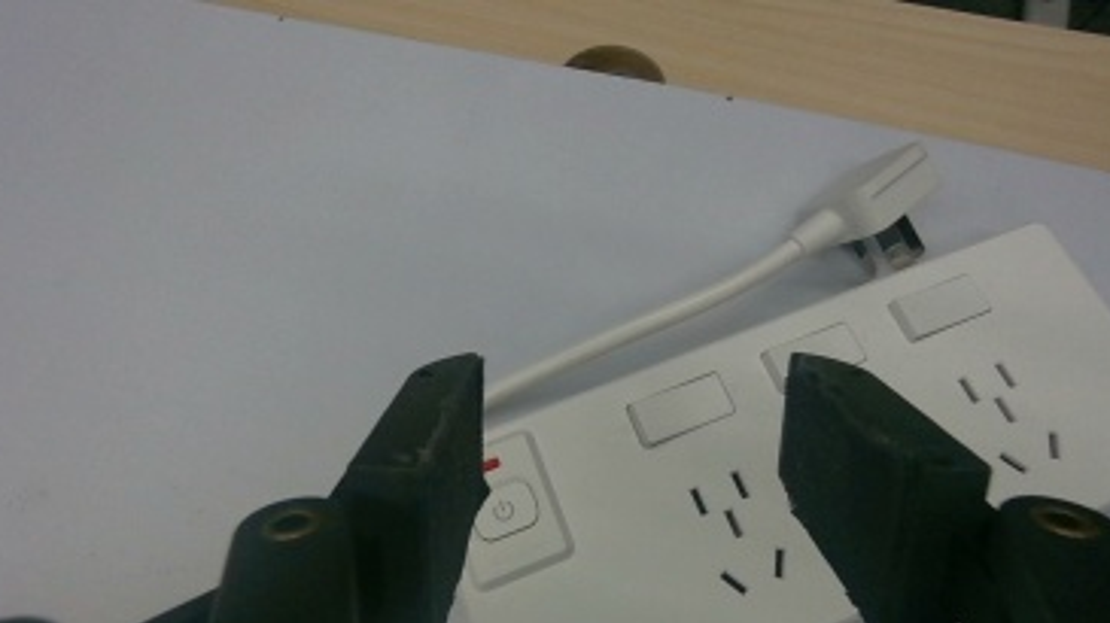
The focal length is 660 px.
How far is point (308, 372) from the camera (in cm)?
23.0
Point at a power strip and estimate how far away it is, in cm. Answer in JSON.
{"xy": [649, 581], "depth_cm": 17.7}
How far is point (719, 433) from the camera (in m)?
0.190
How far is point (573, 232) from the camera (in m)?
0.246
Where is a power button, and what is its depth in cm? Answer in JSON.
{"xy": [509, 512], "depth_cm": 18.3}
